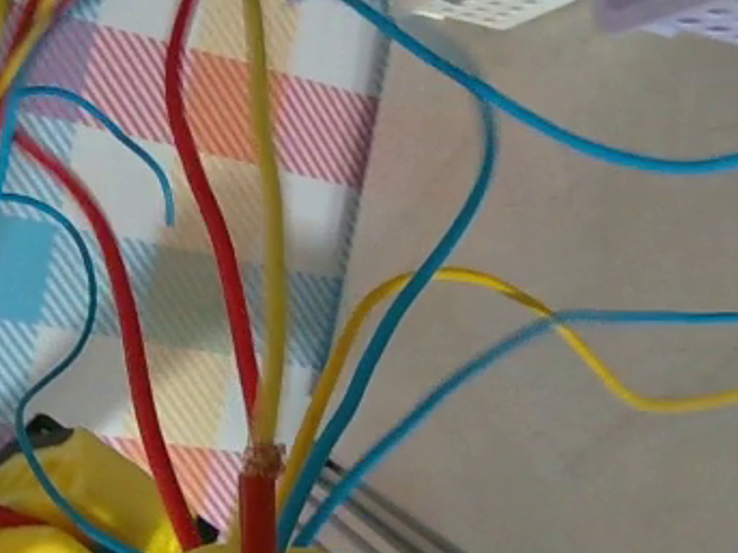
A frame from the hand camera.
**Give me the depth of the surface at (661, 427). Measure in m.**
0.403 m.

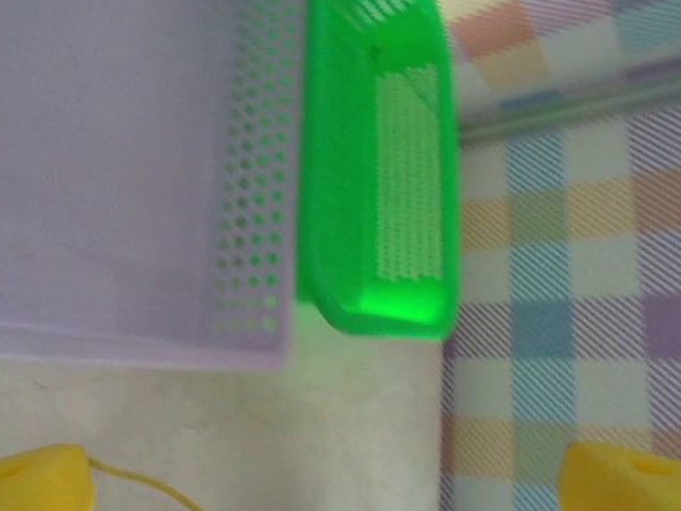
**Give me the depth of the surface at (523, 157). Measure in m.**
0.859 m.

